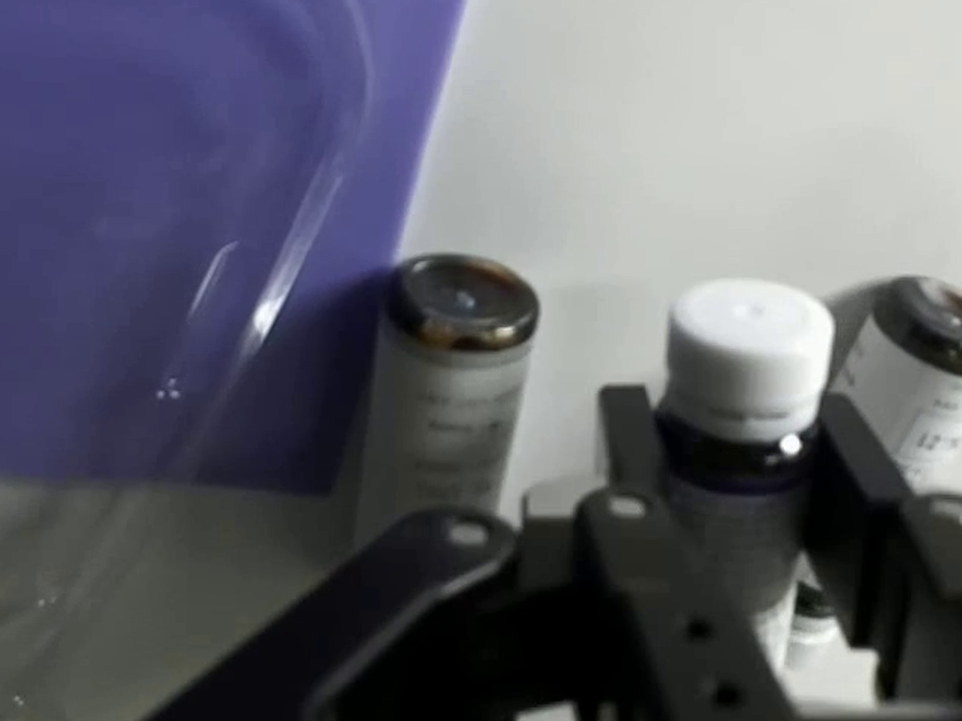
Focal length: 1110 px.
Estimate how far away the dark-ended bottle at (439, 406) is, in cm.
17.5
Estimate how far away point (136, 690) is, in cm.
21.8
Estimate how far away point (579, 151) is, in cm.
17.3
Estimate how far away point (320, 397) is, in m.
0.187
